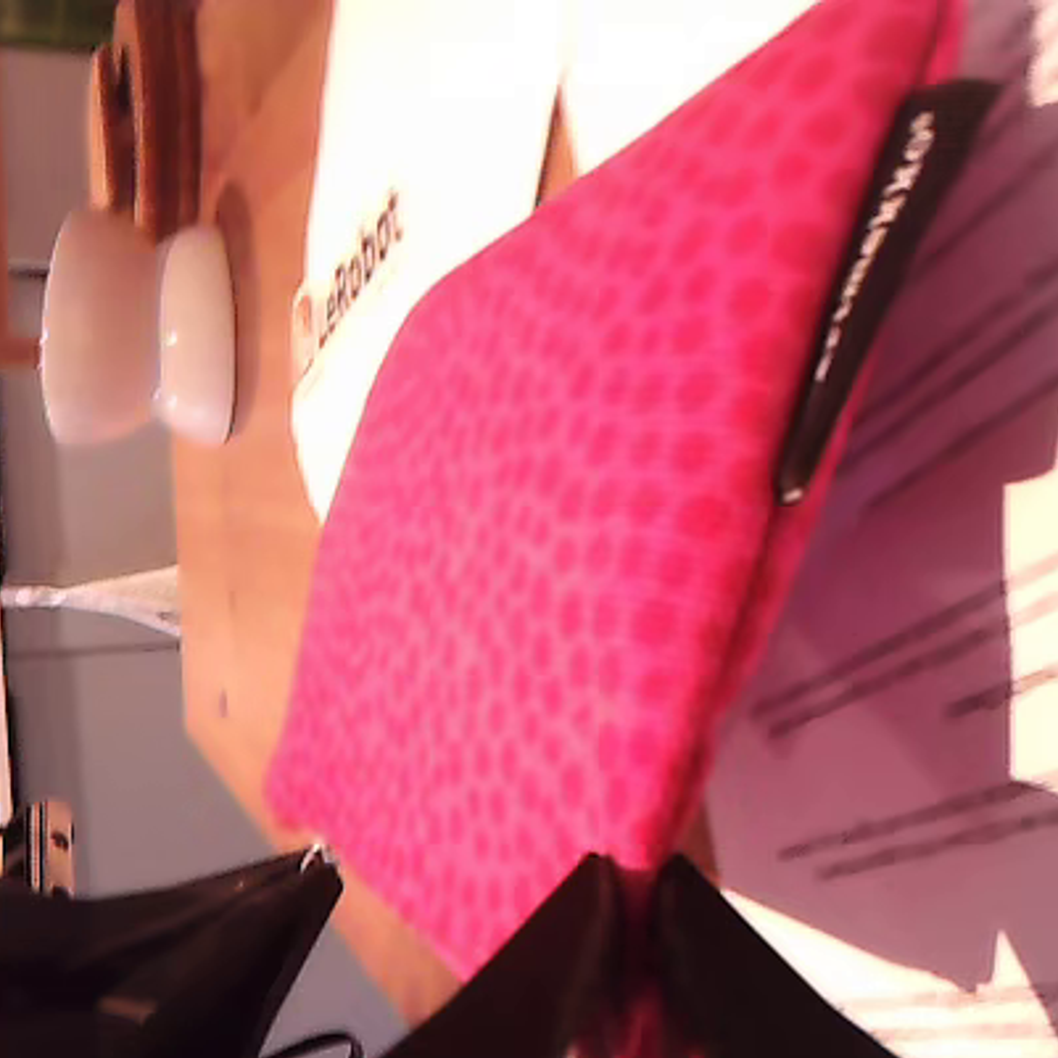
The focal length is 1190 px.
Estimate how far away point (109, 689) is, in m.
2.545
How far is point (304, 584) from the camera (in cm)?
54.4
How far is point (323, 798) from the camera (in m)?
0.217
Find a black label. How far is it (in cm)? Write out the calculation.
Position in the image: (869, 278)
Edges: (773, 468), (958, 80)
Apparent span = sqrt((958 - 773)^2 + (468 - 80)^2) = 430 px
True span: about 4.5 cm
Depth = focal length * true span / apparent span = 1190 * 4.5 / 430 = 12.5 cm
